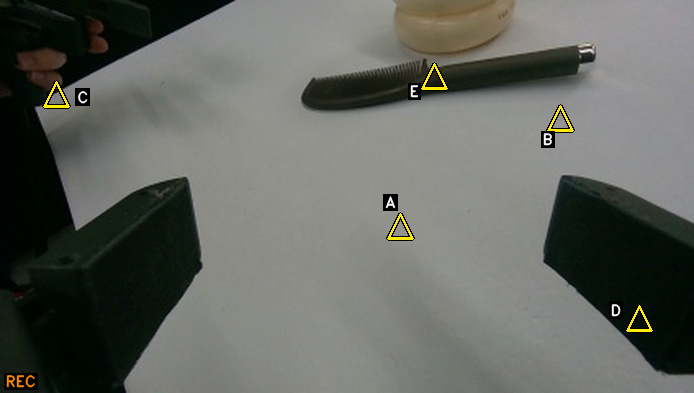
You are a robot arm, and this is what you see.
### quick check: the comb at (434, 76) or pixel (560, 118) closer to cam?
Pixel (560, 118)

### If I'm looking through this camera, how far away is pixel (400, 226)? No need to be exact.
About 20 cm

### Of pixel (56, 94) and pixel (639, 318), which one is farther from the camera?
Pixel (56, 94)

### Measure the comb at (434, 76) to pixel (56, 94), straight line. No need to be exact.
About 50 cm

